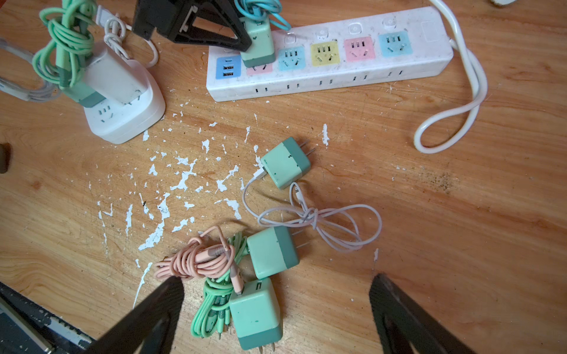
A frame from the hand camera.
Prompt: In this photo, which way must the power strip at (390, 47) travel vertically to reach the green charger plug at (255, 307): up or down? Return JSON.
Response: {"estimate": "down"}

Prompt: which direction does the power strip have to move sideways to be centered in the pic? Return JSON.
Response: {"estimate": "left"}

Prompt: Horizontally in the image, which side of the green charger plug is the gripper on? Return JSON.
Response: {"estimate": "right"}

